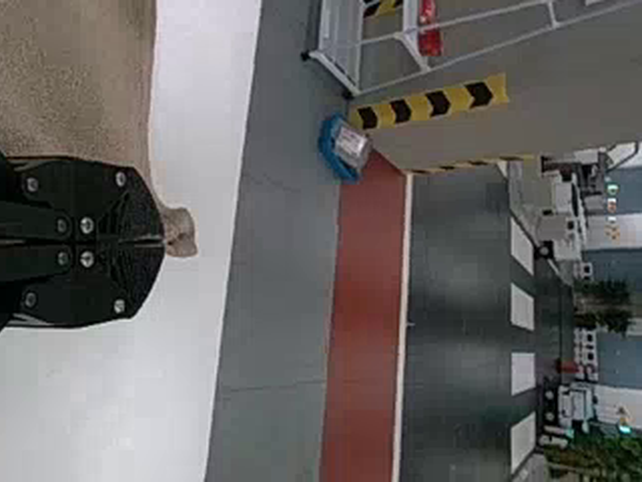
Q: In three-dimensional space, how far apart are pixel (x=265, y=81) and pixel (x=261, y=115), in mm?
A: Around 152 mm, point to point.
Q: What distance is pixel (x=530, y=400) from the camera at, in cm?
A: 676.3 cm, roughly.
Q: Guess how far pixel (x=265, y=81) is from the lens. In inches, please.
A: Approximately 71.0 in.
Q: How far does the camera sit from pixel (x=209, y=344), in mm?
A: Estimated at 445 mm.
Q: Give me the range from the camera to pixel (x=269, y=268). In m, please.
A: Somewhere near 1.779 m.
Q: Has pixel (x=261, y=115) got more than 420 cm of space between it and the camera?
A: No
